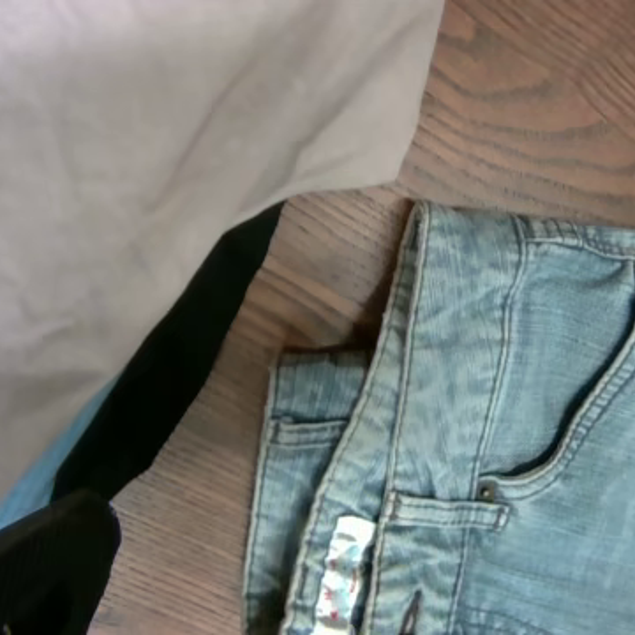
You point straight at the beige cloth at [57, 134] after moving 9.8 cm to the left and 4.6 cm up.
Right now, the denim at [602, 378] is 16.4 cm from the gripper tips.
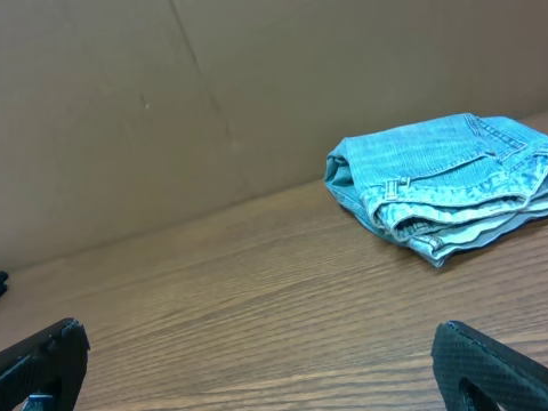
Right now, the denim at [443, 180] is 37.9 cm from the gripper tips.
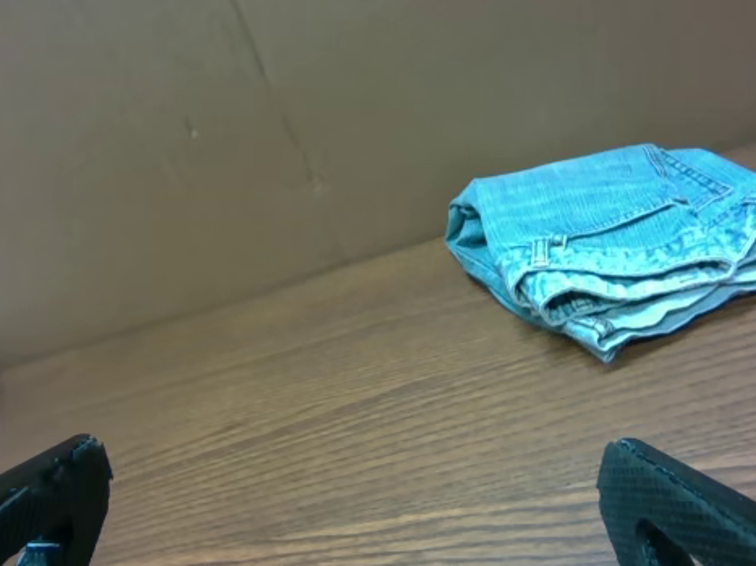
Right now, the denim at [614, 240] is 38.6 cm from the gripper tips.
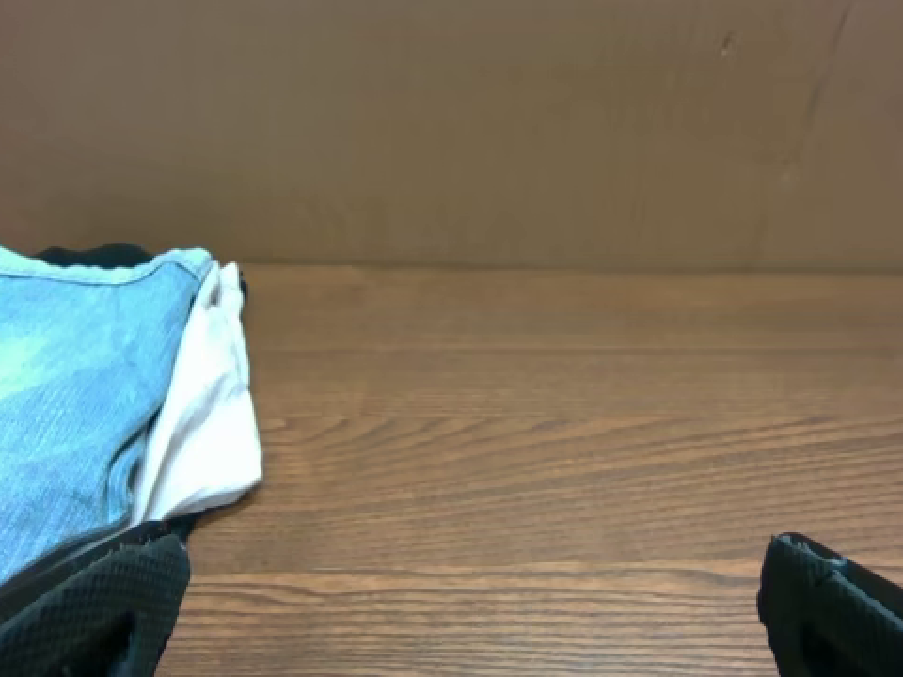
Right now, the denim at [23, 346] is 41.5 cm from the gripper tips.
